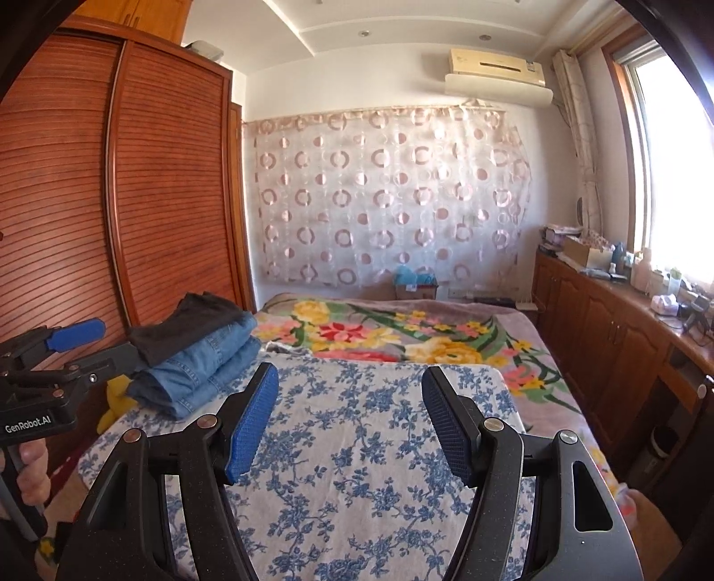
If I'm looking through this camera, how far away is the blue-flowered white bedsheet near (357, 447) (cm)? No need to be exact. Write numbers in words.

Thirty-five centimetres

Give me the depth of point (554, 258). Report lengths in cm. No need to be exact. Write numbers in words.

One hundred fifty-eight centimetres

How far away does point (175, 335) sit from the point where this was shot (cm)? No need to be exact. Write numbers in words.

Forty centimetres

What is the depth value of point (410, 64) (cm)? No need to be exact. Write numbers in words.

One hundred sixty-one centimetres

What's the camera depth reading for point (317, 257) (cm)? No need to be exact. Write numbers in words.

Two hundred twenty-nine centimetres

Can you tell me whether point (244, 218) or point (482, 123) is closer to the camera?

Point (482, 123)

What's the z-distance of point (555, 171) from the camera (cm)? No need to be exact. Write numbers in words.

One hundred sixty-one centimetres

